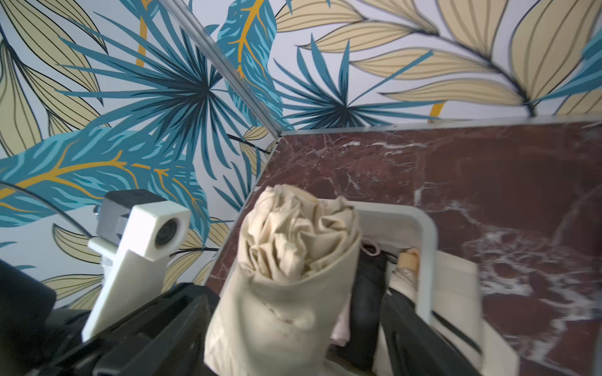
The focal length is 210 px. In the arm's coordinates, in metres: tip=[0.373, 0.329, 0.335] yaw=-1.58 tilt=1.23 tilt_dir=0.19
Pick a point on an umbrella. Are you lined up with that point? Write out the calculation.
Umbrella: pixel (293, 276)
Where the gripper would land if lowered straight down: (297, 305)
Offset right in the picture ~ 0.007 m
Offset up in the picture ~ 0.006 m
Picture right, in the arm's axes = (cos(yaw), sin(yaw)) = (cos(-1.58), sin(-1.58)) = (-0.009, -1.000)
Picture up, in the arm's axes = (-sin(yaw), cos(yaw)) = (1.000, -0.009)
Move = offset right * picture right + offset up * picture up = 0.007 * (-0.009, -1.000) + 0.006 * (1.000, -0.009) = (0.006, -0.007) m
New position = tip + move = (0.373, 0.329) + (0.006, -0.007) = (0.379, 0.322) m
Distance to move = sqrt(0.006**2 + (-0.007)**2) = 0.009 m
Lined up (within 0.02 m)? 0.009 < 0.02, so yes
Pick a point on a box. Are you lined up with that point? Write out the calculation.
Box: pixel (424, 234)
Where the gripper would land if lowered straight down: (297, 305)
Offset right in the picture ~ 0.070 m
Offset up in the picture ~ 0.093 m
Picture right, in the arm's axes = (cos(yaw), sin(yaw)) = (cos(-1.58), sin(-1.58)) = (-0.009, -1.000)
Picture up, in the arm's axes = (-sin(yaw), cos(yaw)) = (1.000, -0.009)
Move = offset right * picture right + offset up * picture up = 0.070 * (-0.009, -1.000) + 0.093 * (1.000, -0.009) = (0.092, -0.071) m
New position = tip + move = (0.373, 0.329) + (0.092, -0.071) = (0.465, 0.258) m
Distance to move = sqrt(0.092**2 + (-0.071)**2) = 0.116 m
Lined up (within 0.02 m)? 0.116 >= 0.02, so no
